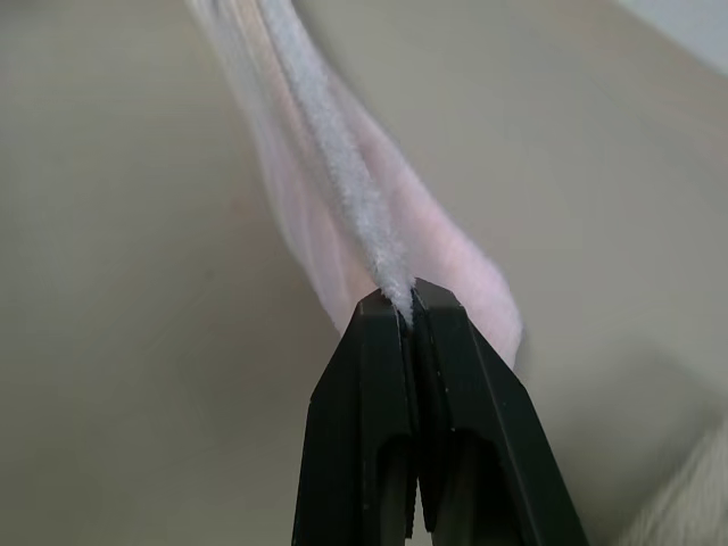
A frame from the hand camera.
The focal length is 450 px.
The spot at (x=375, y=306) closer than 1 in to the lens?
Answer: no
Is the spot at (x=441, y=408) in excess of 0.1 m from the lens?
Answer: no
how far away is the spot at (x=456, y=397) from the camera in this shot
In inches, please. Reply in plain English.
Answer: The spot at (x=456, y=397) lies at roughly 2.4 in from the camera.
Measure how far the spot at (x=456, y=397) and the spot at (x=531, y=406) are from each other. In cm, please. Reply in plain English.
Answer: The spot at (x=531, y=406) lies at a distance from the spot at (x=456, y=397) of about 1.2 cm.
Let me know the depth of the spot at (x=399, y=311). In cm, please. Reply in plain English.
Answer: The depth of the spot at (x=399, y=311) is 8.0 cm.
